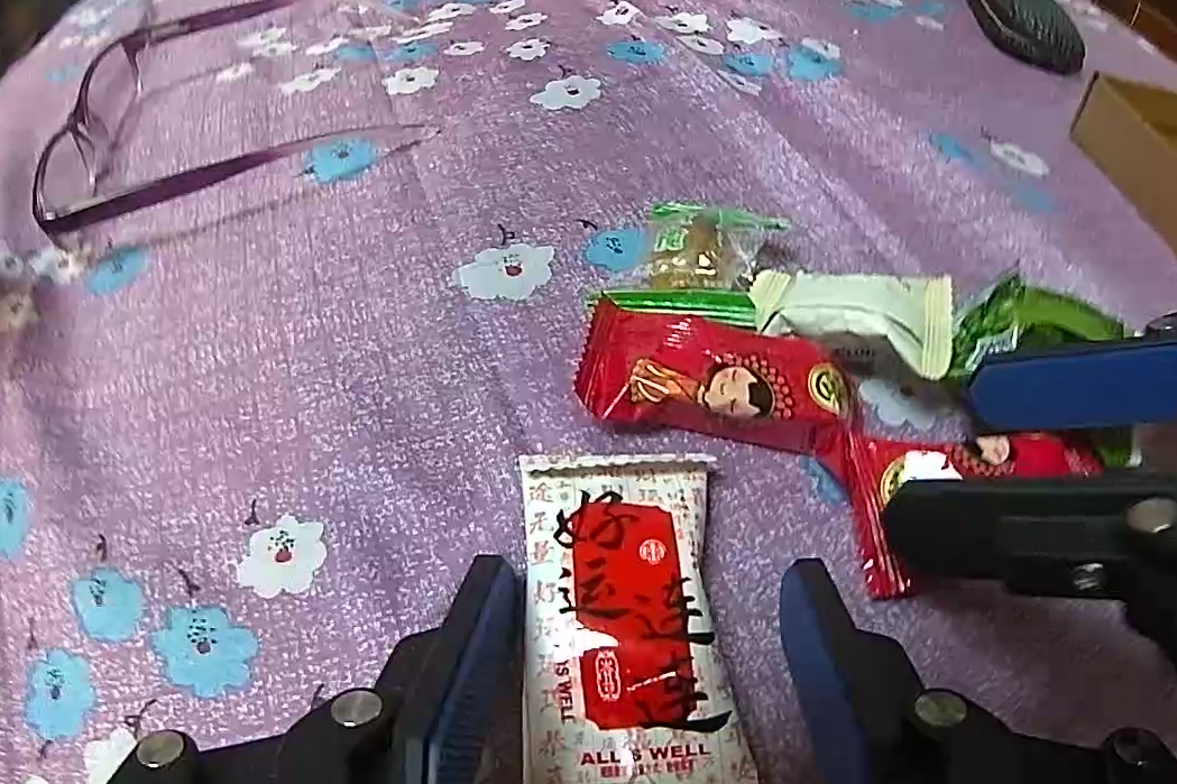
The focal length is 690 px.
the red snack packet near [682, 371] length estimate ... 59 mm
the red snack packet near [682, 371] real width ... 25 mm
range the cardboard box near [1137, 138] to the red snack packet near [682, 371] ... 254 mm
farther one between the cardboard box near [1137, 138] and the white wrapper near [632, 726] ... The cardboard box
